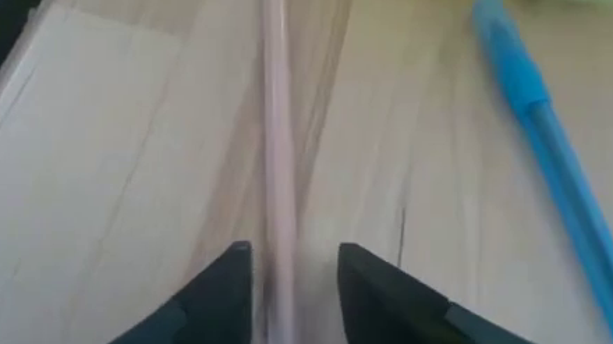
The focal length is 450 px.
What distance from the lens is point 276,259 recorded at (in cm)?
10.6

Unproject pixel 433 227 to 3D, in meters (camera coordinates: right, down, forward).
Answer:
(0.032, 0.014, 0.119)

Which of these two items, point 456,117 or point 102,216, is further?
point 456,117

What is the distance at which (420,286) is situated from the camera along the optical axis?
8.6 centimetres

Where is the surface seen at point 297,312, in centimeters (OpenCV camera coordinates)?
(-0.2, 3.2, 10.2)

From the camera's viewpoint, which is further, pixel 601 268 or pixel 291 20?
pixel 291 20

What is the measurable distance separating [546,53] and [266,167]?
0.10 metres

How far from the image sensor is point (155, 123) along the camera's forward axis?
118 millimetres

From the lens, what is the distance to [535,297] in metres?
0.12

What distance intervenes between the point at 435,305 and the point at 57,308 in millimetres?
79

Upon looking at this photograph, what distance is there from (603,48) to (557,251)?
0.08 meters

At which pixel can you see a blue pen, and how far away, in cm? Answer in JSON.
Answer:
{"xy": [559, 159], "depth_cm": 13.0}

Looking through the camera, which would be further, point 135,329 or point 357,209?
point 357,209

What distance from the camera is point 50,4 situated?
0.13 m

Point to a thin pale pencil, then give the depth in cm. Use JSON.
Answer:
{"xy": [275, 159], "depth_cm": 11.8}

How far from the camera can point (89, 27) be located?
128 millimetres

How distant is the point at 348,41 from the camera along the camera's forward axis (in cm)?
14.1

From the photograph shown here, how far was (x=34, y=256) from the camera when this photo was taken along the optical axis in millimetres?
97
